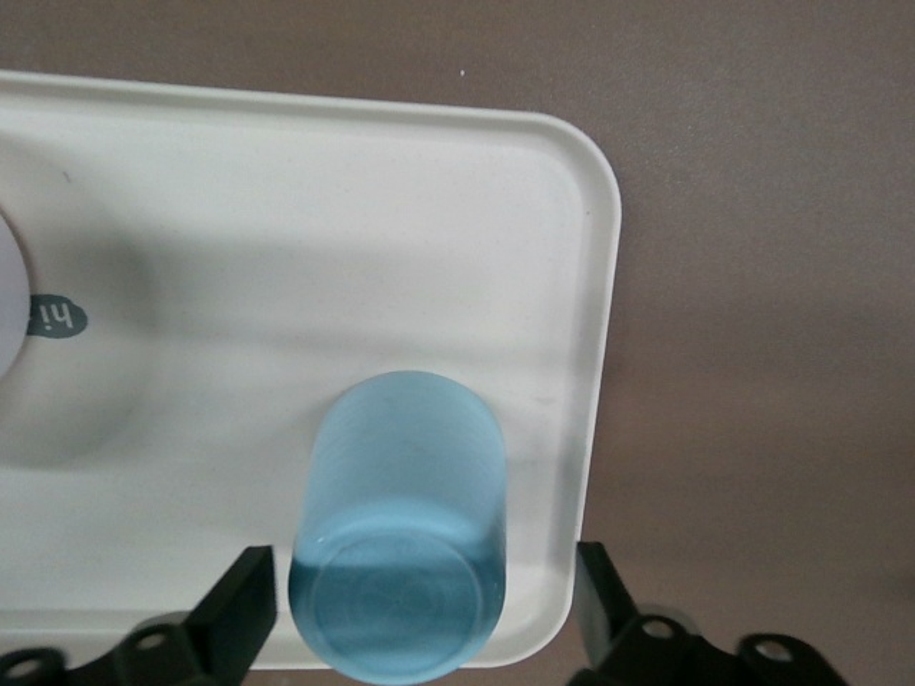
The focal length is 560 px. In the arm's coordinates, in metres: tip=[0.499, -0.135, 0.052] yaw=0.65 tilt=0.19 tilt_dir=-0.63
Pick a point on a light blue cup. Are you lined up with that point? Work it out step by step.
Light blue cup: at (398, 560)
Going straight down, the gripper lands at: (427, 558)
Offset right in the picture ≈ -0.006 m
Offset up in the picture ≈ 0.018 m
Picture right, in the arm's axes = (cos(yaw), sin(yaw)) = (cos(0.65), sin(0.65)) = (0.796, 0.605)
Picture up, in the arm's axes = (-sin(yaw), cos(yaw)) = (-0.605, 0.796)
Move = offset right × picture right + offset up × picture up = -0.006 × (0.796, 0.605) + 0.018 × (-0.605, 0.796) = (-0.016, 0.011) m
Target = tip + move = (0.499, -0.135) + (-0.016, 0.011) = (0.483, -0.124) m
Distance to move = √((-0.016)² + 0.011²) = 0.019 m
Lined up (within 0.02 m)? 0.019 < 0.02, so yes
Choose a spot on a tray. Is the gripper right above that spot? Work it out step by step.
Tray: at (243, 253)
Going straight down, the gripper lands at: (427, 558)
Offset right in the picture ≈ -0.062 m
Offset up in the picture ≈ 0.086 m
Picture right, in the arm's axes = (cos(yaw), sin(yaw)) = (cos(0.65), sin(0.65)) = (0.796, 0.605)
Picture up, in the arm's axes = (-sin(yaw), cos(yaw)) = (-0.605, 0.796)
Move = offset right × picture right + offset up × picture up = -0.062 × (0.796, 0.605) + 0.086 × (-0.605, 0.796) = (-0.101, 0.031) m
Target = tip + move = (0.499, -0.135) + (-0.101, 0.031) = (0.398, -0.104) m
Distance to move = √((-0.101)² + 0.031²) = 0.106 m
Lined up (within 0.02 m)? 0.106 ≥ 0.02, so no
